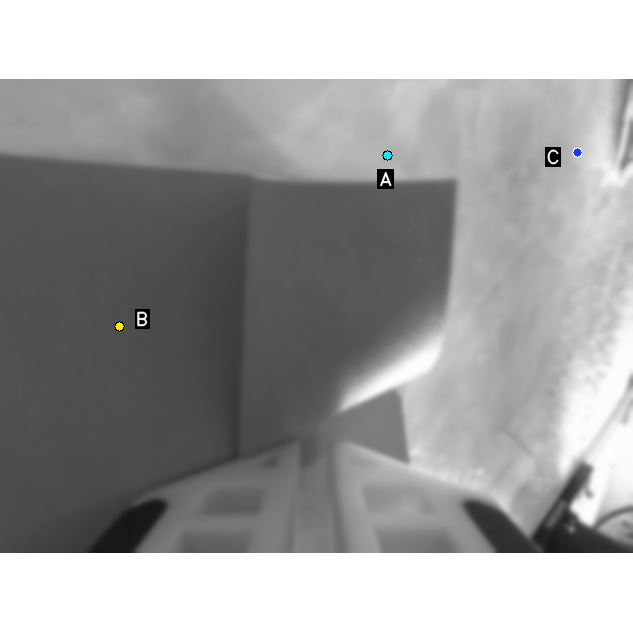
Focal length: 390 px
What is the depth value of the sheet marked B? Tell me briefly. Roughly 5.6 centimeters from the viewpoint.
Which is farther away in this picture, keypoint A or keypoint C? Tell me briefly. Keypoint C, by depth.
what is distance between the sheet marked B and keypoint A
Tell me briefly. I get 6.7 centimeters.
